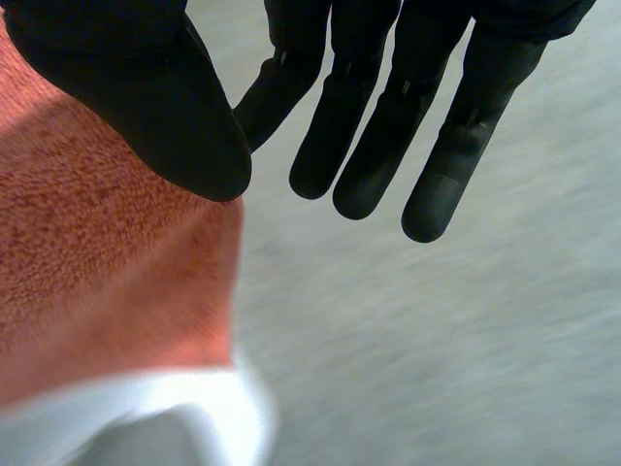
Operator: If I'm looking through this camera, how far away is the surface at (541, 96)?
Robot: Around 20.8 inches.
Operator: How far into the scene is the surface at (554, 196), counting from the camera?
Robot: 21.6 inches.
Operator: What's the depth to the surface at (294, 118)?
Robot: About 22.8 inches from the camera.
Operator: From the camera, how far is the surface at (609, 107)?
Robot: I'd say 20.5 inches.
Operator: Where along the depth axis is the surface at (578, 312), counting from the camera?
Robot: 22.4 inches or so.
Operator: The surface at (393, 211) is how far from the camera?
Robot: Somewhere near 22.9 inches.
Operator: what depth is the surface at (548, 343) at
Robot: The camera is 23.0 inches from the surface at (548, 343).
